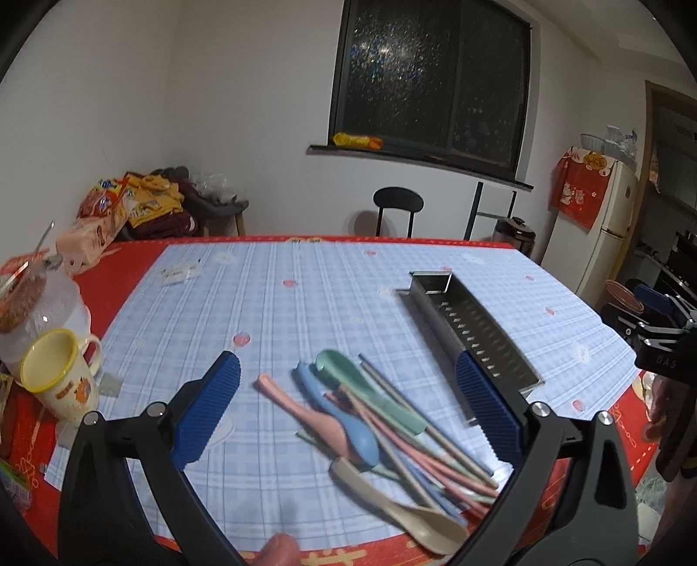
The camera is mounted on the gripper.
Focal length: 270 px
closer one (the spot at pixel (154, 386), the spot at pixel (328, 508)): The spot at pixel (328, 508)
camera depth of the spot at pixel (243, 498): 16 cm
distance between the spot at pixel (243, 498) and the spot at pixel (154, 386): 17 cm
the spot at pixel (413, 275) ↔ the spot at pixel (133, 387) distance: 47 cm
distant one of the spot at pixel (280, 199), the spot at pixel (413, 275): The spot at pixel (280, 199)
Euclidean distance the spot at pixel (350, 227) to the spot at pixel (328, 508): 137 cm
